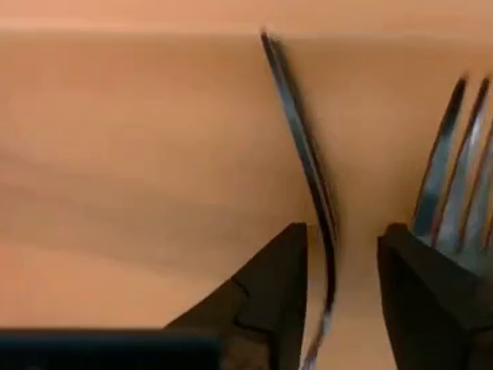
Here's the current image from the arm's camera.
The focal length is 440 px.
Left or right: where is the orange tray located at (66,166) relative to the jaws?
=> Left
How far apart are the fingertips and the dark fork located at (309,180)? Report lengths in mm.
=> 18 mm
